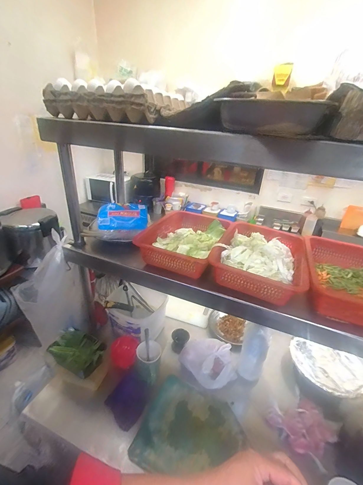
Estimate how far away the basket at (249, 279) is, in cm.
63.4
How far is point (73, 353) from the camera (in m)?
0.781
